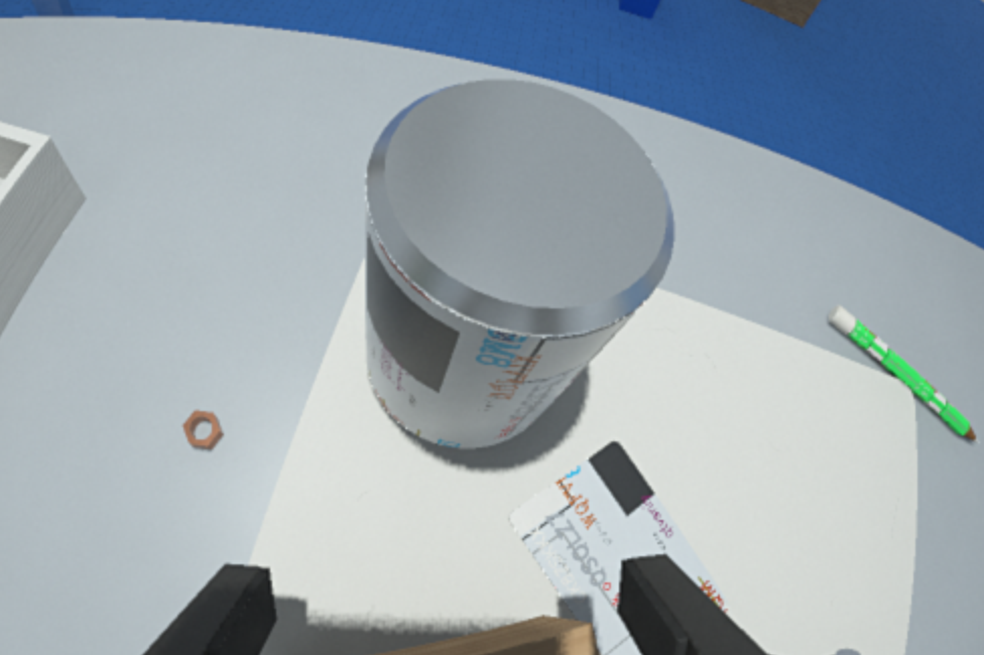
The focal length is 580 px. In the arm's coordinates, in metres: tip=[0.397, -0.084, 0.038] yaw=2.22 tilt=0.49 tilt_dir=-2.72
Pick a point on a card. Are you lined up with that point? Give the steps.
Card: pixel (593, 543)
Going straight down, the gripper lands at: (420, 590)
Gap right in the image ~ 0.064 m
Gap up in the image ~ 0.014 m
Image right, in the arm's axes = (cos(yaw), sin(yaw)) = (cos(2.22), sin(2.22)) = (-0.605, 0.797)
Image up, in the arm's axes = (-sin(yaw), cos(yaw)) = (-0.797, -0.605)
Move = gap right * image right + gap up * image up = 0.064 * (-0.605, 0.797) + 0.014 * (-0.797, -0.605) = (-0.050, 0.043) m
New position = tip + move = (0.397, -0.084) + (-0.050, 0.043) = (0.347, -0.041) m
Length of the move = sqrt((-0.050)**2 + 0.043**2) = 0.066 m
Lined up (within 0.02 m)? 0.066 >= 0.02, so no
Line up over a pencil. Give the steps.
Pencil: pixel (900, 369)
Going straight down, the gripper lands at: (420, 590)
Gap right in the image ~ 0.255 m
Gap up in the image ~ 0.081 m
Image right, in the arm's axes = (cos(yaw), sin(yaw)) = (cos(2.22), sin(2.22)) = (-0.605, 0.797)
Image up, in the arm's axes = (-sin(yaw), cos(yaw)) = (-0.797, -0.605)
Move = gap right * image right + gap up * image up = 0.255 * (-0.605, 0.797) + 0.081 * (-0.797, -0.605) = (-0.219, 0.154) m
New position = tip + move = (0.397, -0.084) + (-0.219, 0.154) = (0.178, 0.070) m
Length of the move = sqrt((-0.219)**2 + 0.154**2) = 0.268 m
Lined up before the move (within 0.02 m)? 0.268 >= 0.02, so no
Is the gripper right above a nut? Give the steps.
Nut: pixel (196, 422)
Going straight down, the gripper lands at: (420, 590)
Gap right in the image ~ -0.083 m
Gap up in the image ~ 0.058 m
Image right, in the arm's axes = (cos(yaw), sin(yaw)) = (cos(2.22), sin(2.22)) = (-0.605, 0.797)
Image up, in the arm's axes = (-sin(yaw), cos(yaw)) = (-0.797, -0.605)
Move = gap right * image right + gap up * image up = -0.083 * (-0.605, 0.797) + 0.058 * (-0.797, -0.605) = (0.004, -0.101) m
New position = tip + move = (0.397, -0.084) + (0.004, -0.101) = (0.401, -0.185) m
Length of the move = sqrt(0.004**2 + (-0.101)**2) = 0.101 m
Lined up (within 0.02 m)? 0.101 >= 0.02, so no
